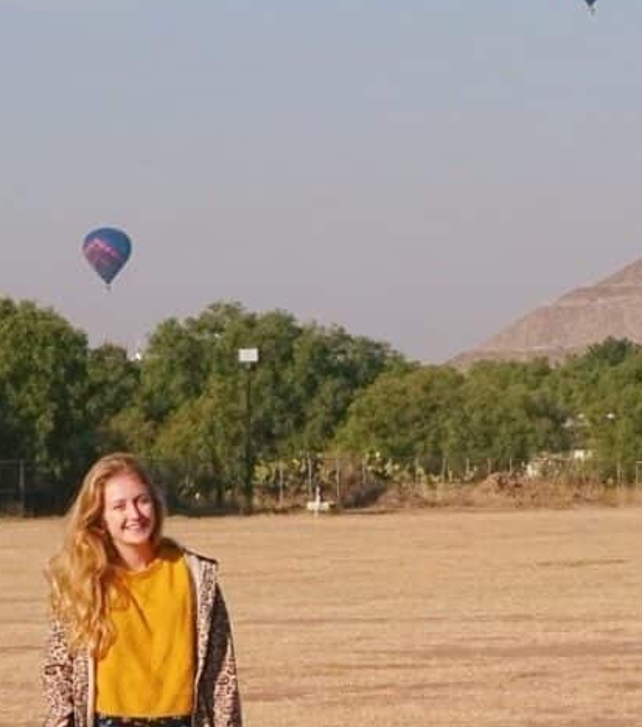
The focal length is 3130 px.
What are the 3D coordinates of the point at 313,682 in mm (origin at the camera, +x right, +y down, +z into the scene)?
(-68, 2789, 27329)

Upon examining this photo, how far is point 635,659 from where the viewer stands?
30.0 m

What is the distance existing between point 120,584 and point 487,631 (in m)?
25.2

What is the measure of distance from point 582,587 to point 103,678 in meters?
35.8

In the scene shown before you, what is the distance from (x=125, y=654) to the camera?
390 inches

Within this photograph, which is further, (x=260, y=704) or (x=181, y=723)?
(x=260, y=704)

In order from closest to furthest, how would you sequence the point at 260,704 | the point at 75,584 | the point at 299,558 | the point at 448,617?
1. the point at 75,584
2. the point at 260,704
3. the point at 448,617
4. the point at 299,558

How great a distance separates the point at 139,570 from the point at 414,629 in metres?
25.6

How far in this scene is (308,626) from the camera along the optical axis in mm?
36079

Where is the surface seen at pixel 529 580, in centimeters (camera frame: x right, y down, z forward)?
(323, 336, 4845)

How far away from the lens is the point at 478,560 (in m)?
58.1

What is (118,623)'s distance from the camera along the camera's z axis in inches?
389

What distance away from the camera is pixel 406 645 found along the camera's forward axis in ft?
107

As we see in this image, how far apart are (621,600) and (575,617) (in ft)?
13.3

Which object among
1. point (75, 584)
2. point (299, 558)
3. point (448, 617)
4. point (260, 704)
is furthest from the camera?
point (299, 558)

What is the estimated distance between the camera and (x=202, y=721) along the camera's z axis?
9.97 meters

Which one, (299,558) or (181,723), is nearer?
(181,723)

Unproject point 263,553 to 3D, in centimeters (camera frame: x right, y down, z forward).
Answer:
(-115, 381, 6262)

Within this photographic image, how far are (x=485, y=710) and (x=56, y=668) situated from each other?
1469cm

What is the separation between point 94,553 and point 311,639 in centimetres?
2396

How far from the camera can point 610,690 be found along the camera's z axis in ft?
86.0

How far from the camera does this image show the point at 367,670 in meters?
28.9
